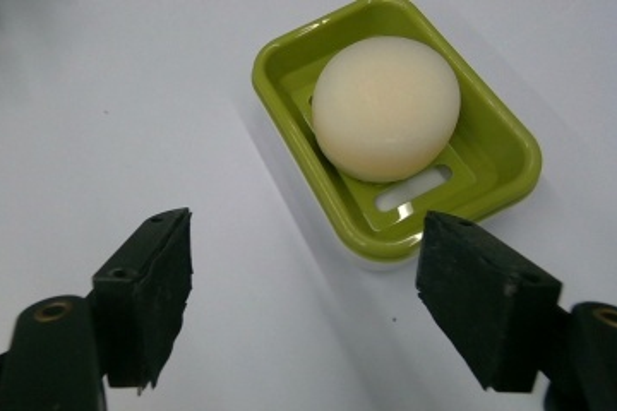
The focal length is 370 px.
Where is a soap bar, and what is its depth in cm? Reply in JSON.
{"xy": [386, 108], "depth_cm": 16.2}
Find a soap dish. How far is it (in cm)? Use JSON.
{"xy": [515, 163], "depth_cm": 16.4}
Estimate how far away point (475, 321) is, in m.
0.075
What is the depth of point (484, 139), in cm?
17.8
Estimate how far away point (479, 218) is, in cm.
15.6
